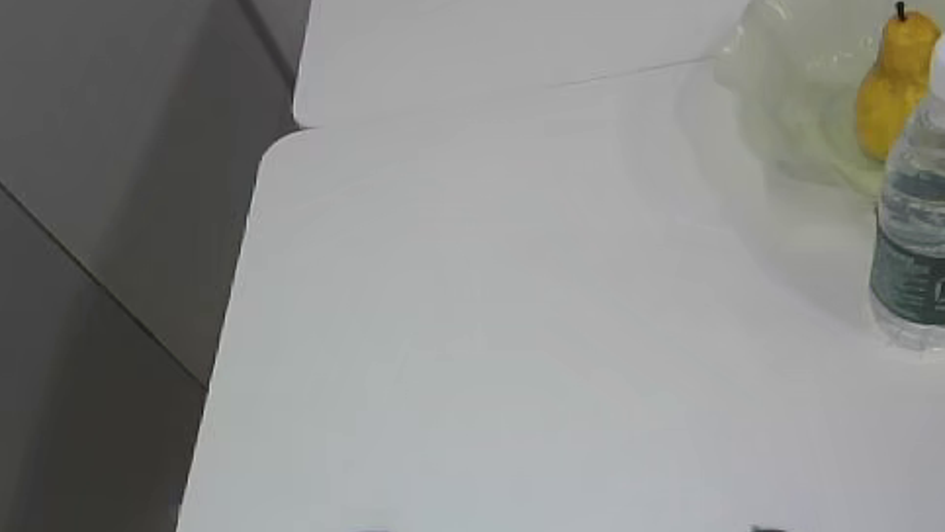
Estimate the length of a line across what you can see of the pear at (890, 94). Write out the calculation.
True span: about 8.2 cm
Edges: (867, 153), (923, 14)
Span in the image = sqrt((923 - 867)^2 + (153 - 14)^2) = 150 px
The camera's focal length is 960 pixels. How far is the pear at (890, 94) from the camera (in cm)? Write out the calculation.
Depth = focal length * true span / span in the image = 960 * 8.2 / 150 = 52.5 cm
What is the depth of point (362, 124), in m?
0.72
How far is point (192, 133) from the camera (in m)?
1.27
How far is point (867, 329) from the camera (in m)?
0.53
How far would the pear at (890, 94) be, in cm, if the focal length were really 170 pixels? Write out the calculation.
Depth = focal length * true span / span in the image = 170 * 8.2 / 150 = 9.3 cm
